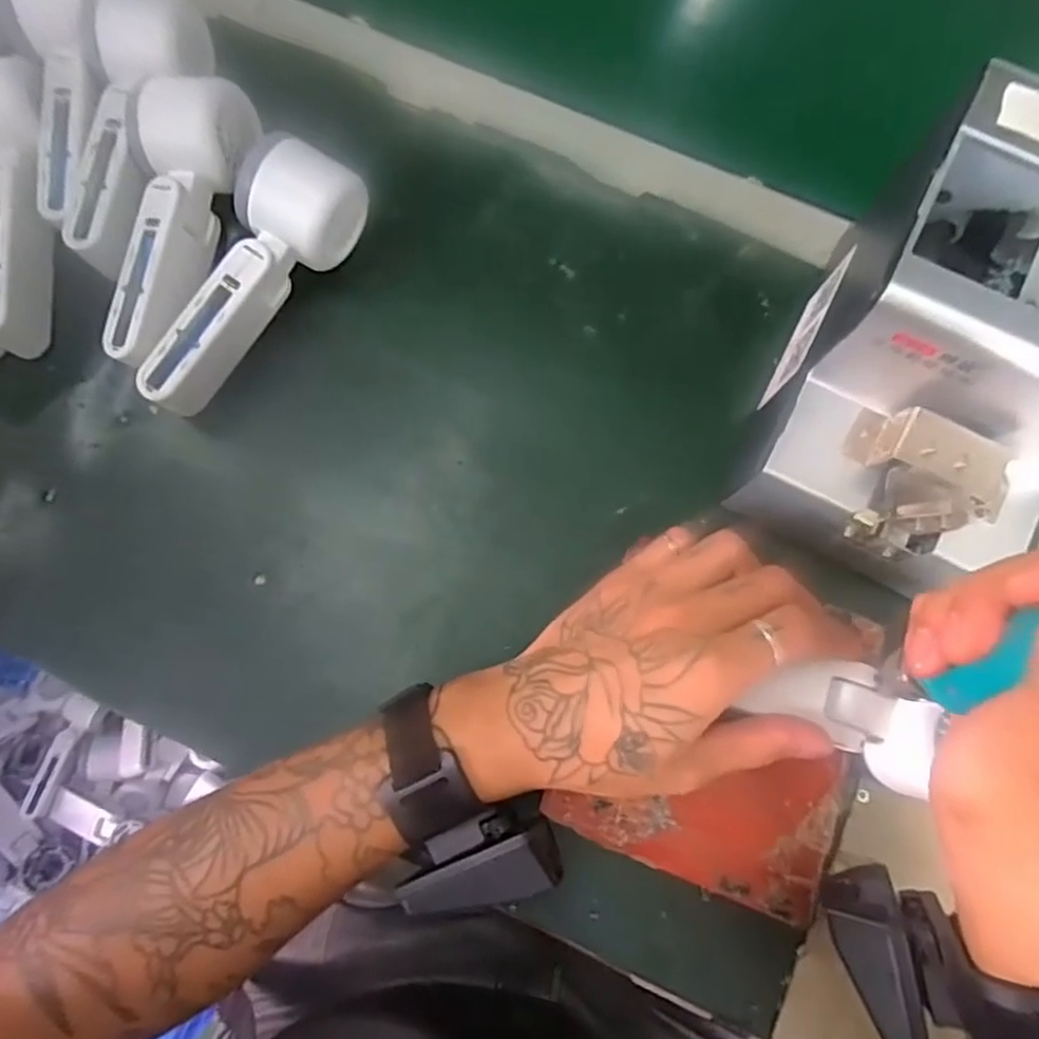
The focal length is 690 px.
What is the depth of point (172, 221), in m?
0.359
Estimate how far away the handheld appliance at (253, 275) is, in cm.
38.1
